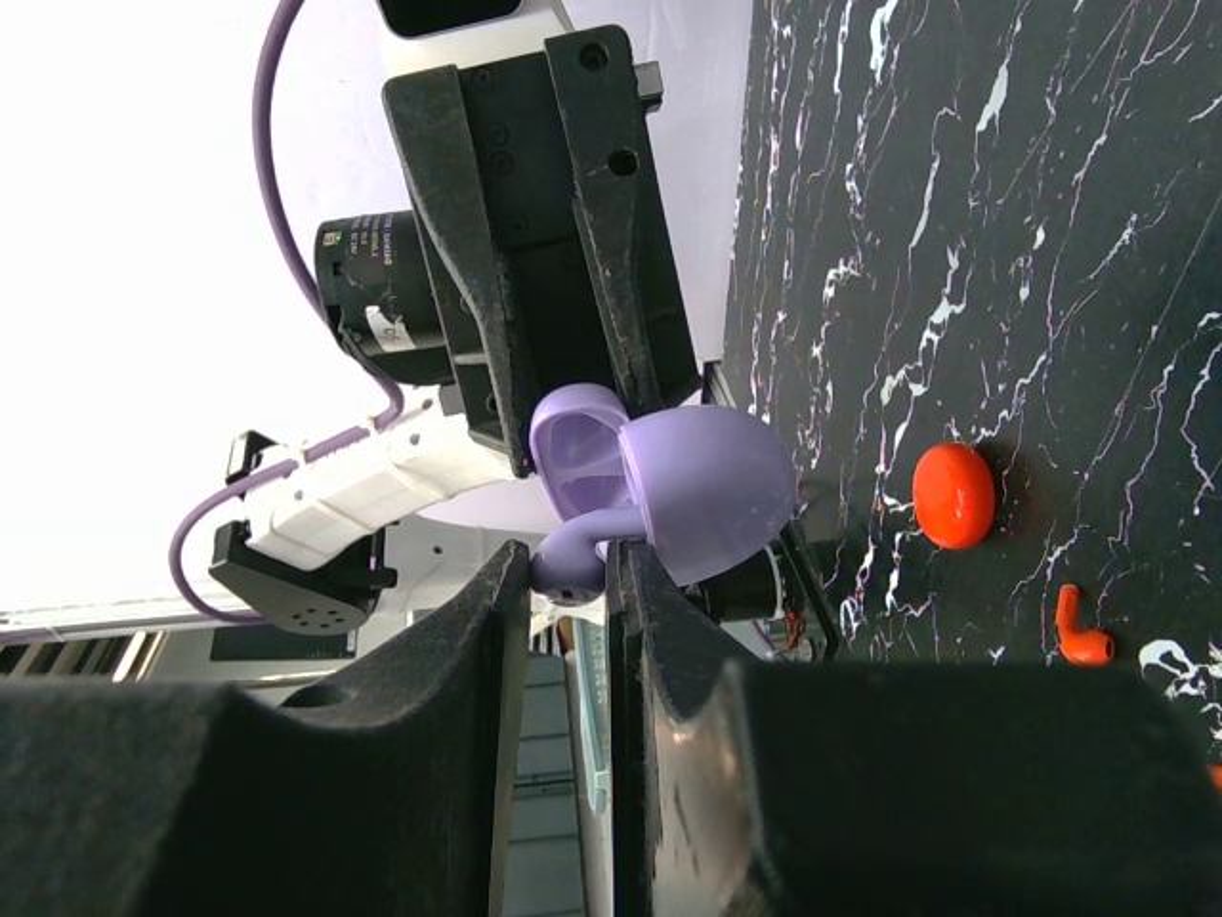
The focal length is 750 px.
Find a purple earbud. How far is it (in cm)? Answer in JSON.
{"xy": [558, 560], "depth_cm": 13.8}
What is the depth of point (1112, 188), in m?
0.255
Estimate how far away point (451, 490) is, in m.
0.408
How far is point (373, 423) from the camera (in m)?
0.392
